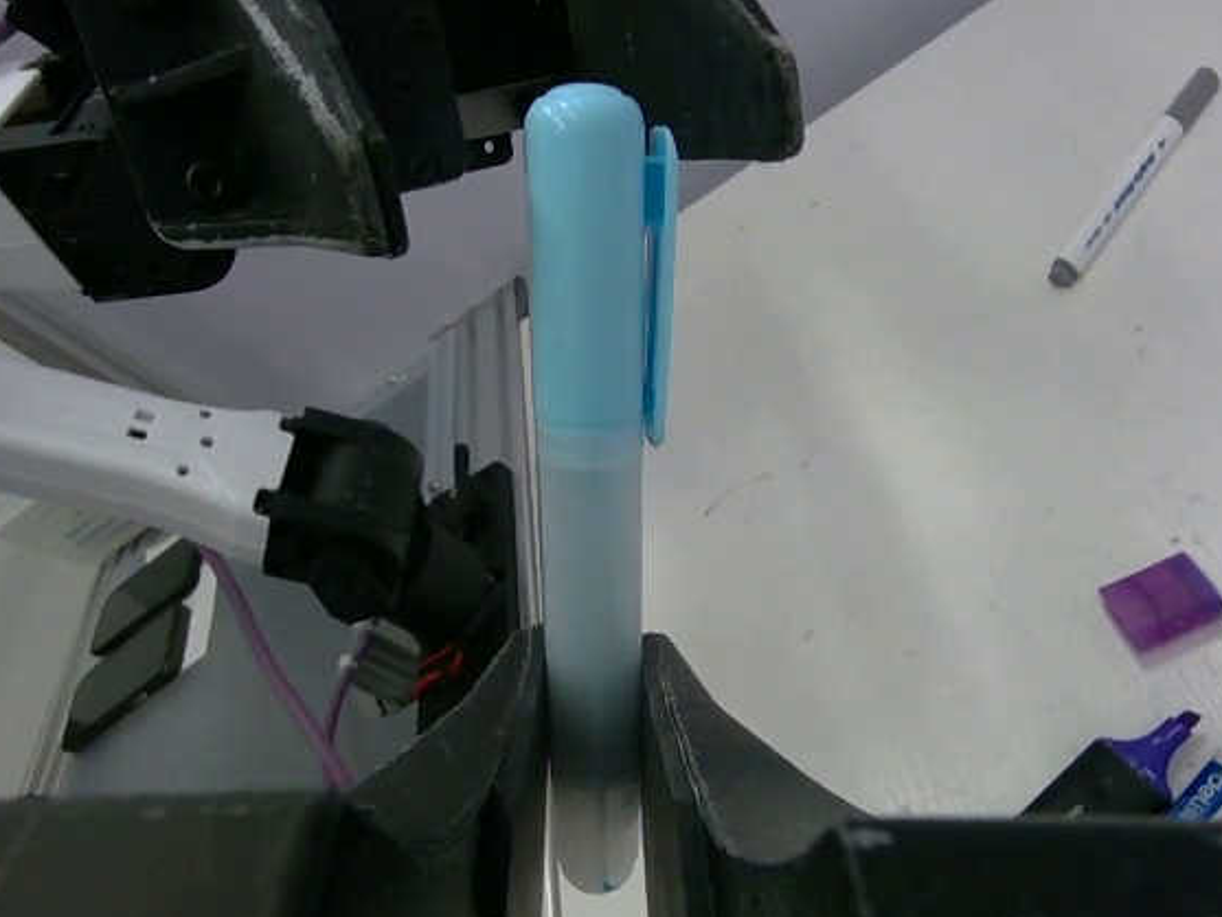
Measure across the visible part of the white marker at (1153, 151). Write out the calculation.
Actual size ~ 12.4 cm
Edges: (1057, 283), (1212, 73)
Size in pixels = sqrt((1212 - 1057)**2 + (283 - 73)**2) = 261 px
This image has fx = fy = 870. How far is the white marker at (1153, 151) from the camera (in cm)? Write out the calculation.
Distance from the camera = focal length * actual size / size in pixels = 870 * 12.4 / 261 = 41.3 cm
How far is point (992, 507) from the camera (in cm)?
36.0
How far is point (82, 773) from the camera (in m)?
0.72
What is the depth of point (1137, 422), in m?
0.34
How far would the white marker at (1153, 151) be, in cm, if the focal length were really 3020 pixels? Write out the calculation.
Distance from the camera = focal length * actual size / size in pixels = 3020 * 12.4 / 261 = 143.5 cm
